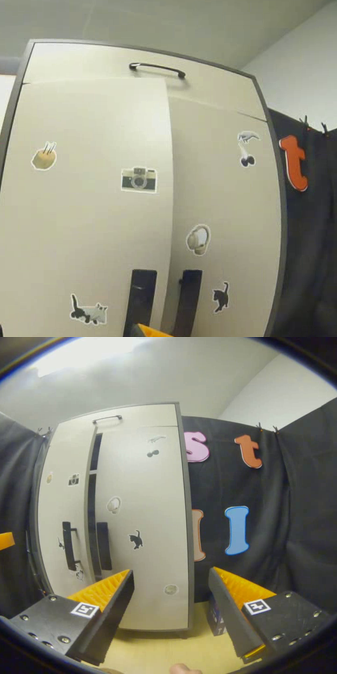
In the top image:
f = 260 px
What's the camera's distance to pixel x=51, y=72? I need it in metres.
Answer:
approximately 0.440 metres
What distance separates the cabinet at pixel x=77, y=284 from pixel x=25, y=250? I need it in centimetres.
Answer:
approximately 8.3 centimetres
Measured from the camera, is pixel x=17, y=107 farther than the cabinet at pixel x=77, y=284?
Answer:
yes
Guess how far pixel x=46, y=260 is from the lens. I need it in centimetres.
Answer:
approximately 26.3 centimetres
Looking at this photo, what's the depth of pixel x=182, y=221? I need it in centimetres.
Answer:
approximately 39.3 centimetres
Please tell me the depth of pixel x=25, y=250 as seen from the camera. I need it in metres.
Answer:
approximately 0.261 metres
